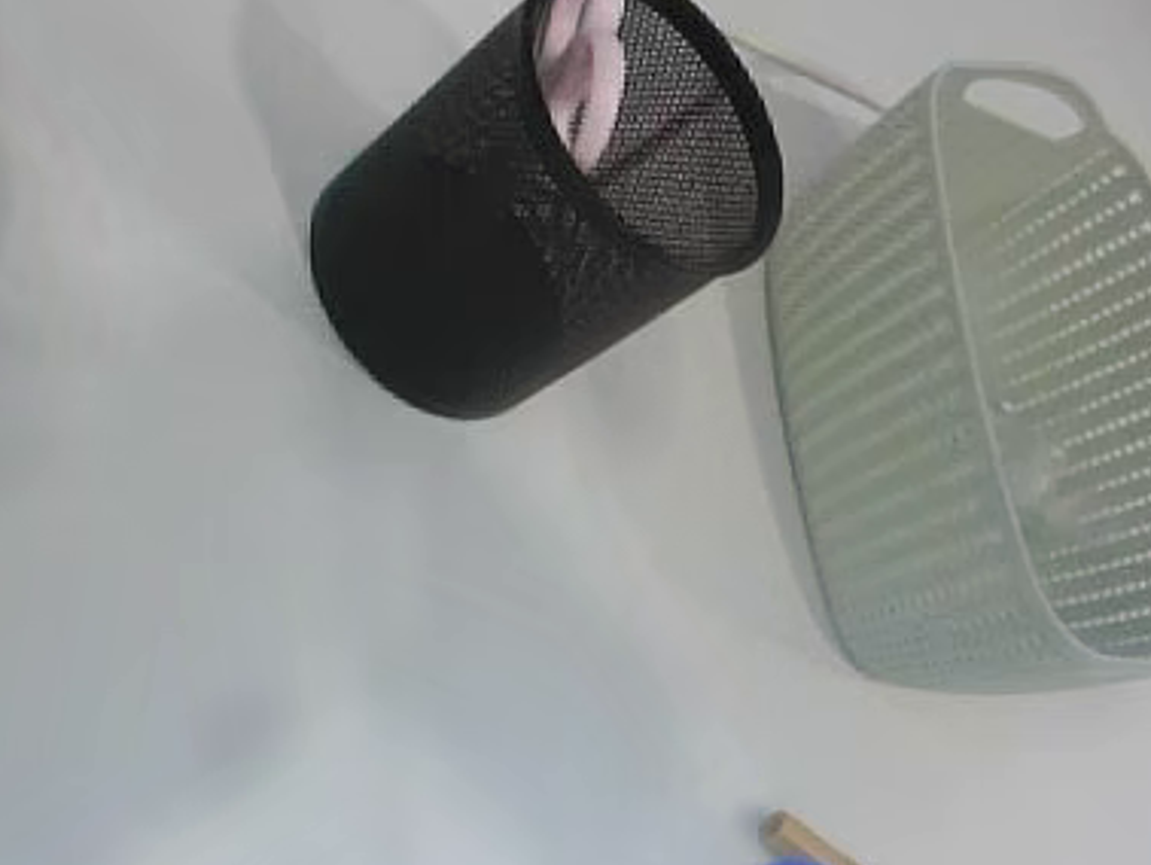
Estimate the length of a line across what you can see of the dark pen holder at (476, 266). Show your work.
True size: about 12.8 cm
Edges: (328, 311), (740, 64)
Size in pixels = sqrt((740 - 328)^2 + (311 - 64)^2) = 480 px
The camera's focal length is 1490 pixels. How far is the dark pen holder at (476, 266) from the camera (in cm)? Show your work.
Distance = focal length * true size / size in pixels = 1490 * 12.8 / 480 = 39.7 cm
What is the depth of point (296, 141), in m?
0.416
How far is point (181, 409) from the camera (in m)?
0.370
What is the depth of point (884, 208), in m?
0.486
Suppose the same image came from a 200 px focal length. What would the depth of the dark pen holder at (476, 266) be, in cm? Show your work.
Distance = focal length * true size / size in pixels = 200 * 12.8 / 480 = 5.3 cm
